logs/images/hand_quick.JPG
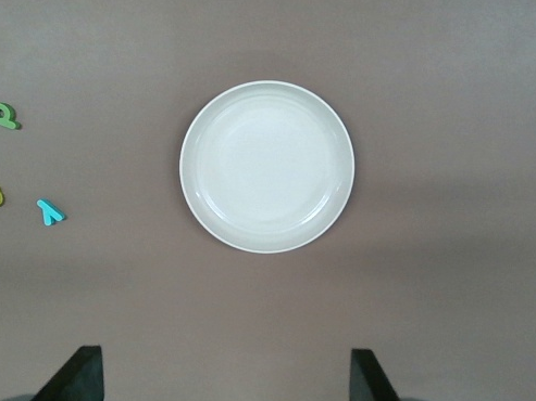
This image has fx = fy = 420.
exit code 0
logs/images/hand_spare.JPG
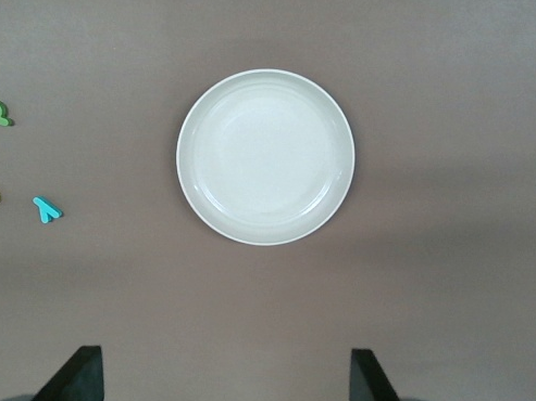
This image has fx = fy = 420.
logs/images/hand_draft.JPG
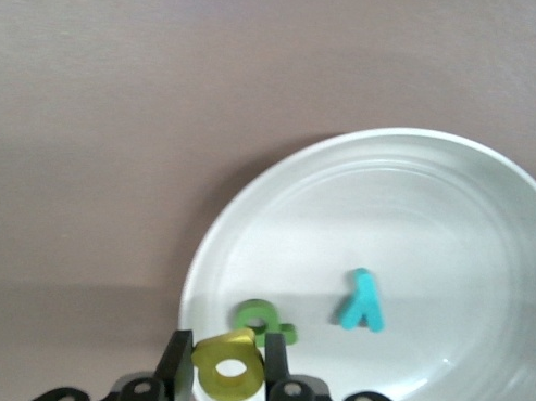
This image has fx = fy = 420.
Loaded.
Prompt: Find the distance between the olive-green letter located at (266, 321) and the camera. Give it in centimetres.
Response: 22.1 cm.

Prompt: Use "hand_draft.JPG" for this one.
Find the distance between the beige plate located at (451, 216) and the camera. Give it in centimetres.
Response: 21.6 cm.

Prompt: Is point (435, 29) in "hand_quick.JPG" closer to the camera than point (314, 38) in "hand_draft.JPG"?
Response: Nope.

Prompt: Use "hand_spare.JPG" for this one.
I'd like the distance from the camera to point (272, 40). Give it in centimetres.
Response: 46.0 cm.

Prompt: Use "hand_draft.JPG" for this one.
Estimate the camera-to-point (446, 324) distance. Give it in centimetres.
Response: 23.2 cm.

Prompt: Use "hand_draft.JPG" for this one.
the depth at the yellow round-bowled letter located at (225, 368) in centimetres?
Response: 16.5 cm.

